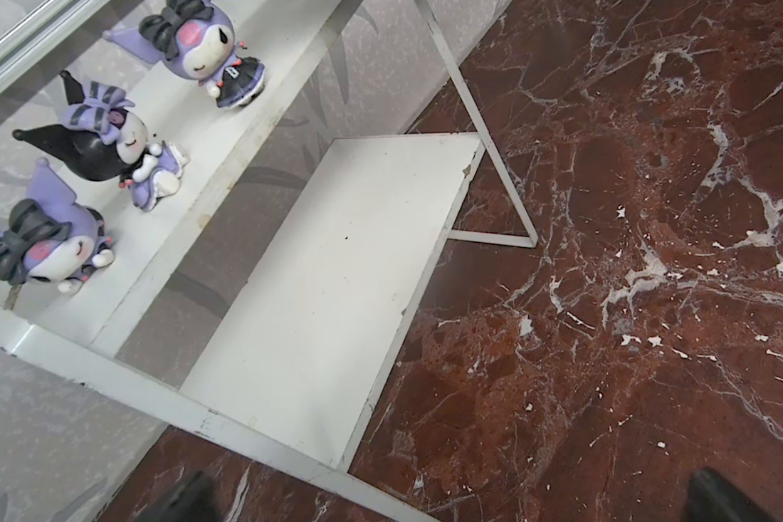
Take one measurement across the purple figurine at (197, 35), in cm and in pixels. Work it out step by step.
Physical size ≈ 3.6 cm
Opposite edges: (175, 73), (215, 6)
Apparent size = √((215 − 175)² + (73 − 6)²) = 78 px
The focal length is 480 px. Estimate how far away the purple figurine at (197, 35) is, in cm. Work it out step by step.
Distance from the camera = focal length × physical size / apparent size = 480 × 3.6 / 78 = 22.2 cm
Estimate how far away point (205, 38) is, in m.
0.23
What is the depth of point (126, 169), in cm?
22.5
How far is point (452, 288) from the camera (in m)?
0.57
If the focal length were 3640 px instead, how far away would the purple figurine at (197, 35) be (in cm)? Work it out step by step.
Distance from the camera = focal length × physical size / apparent size = 3640 × 3.6 / 78 = 168.0 cm
